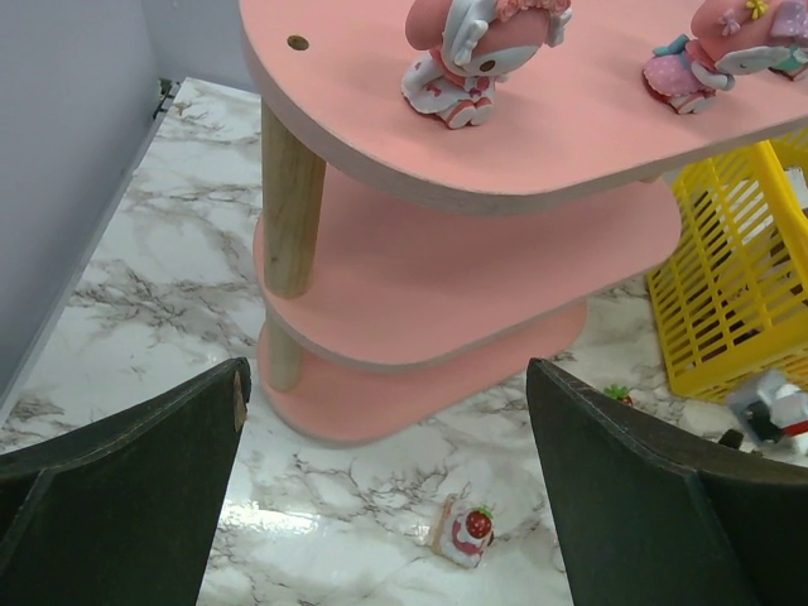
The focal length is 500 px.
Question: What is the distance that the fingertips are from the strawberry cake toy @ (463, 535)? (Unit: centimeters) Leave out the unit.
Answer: 31.5

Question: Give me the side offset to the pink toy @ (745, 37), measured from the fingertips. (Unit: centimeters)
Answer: 14.2 to the right

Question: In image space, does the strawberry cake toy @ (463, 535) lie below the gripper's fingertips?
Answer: yes

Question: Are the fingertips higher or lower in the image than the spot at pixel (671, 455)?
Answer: higher

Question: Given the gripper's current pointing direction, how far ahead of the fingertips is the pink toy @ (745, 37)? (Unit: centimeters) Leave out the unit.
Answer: 12.8

